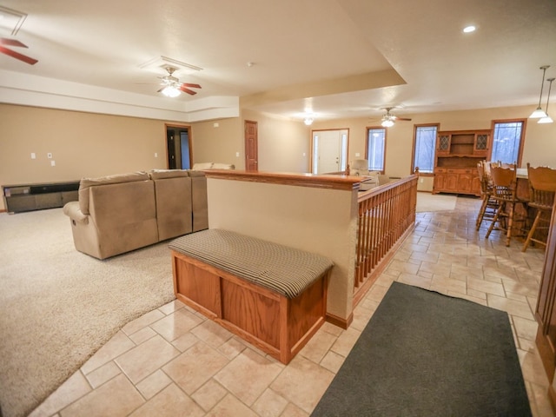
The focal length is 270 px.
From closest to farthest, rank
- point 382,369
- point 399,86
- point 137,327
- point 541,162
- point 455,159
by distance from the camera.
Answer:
1. point 382,369
2. point 137,327
3. point 399,86
4. point 541,162
5. point 455,159

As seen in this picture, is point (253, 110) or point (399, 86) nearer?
point (399, 86)

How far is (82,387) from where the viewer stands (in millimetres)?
1520

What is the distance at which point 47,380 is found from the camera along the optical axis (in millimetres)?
1557

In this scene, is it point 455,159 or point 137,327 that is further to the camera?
point 455,159

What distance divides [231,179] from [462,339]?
2247 mm

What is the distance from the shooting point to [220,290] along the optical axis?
2.01 meters

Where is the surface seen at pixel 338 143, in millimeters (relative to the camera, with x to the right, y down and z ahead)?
(2279, -2443, 10117)

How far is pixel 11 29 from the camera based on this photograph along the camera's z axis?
11.1 ft

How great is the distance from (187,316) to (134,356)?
1.60ft

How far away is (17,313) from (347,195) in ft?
9.15

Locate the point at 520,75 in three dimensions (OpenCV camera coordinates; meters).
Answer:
(3.88, -2.13, 4.29)

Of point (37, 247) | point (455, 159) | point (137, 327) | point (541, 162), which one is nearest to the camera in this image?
point (137, 327)

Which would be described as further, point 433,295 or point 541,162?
point 541,162

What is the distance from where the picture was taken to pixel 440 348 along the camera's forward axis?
1.83 meters

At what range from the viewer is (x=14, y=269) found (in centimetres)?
297

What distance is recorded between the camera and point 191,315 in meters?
2.21

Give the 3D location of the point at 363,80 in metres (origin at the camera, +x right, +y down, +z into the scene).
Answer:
(1.62, -2.42, 5.07)

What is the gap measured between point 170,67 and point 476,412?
5543 millimetres

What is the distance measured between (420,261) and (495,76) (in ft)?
11.3

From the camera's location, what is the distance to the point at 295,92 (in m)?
6.00

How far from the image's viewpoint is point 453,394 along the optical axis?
1479 millimetres

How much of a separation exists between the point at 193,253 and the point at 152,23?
2.85m
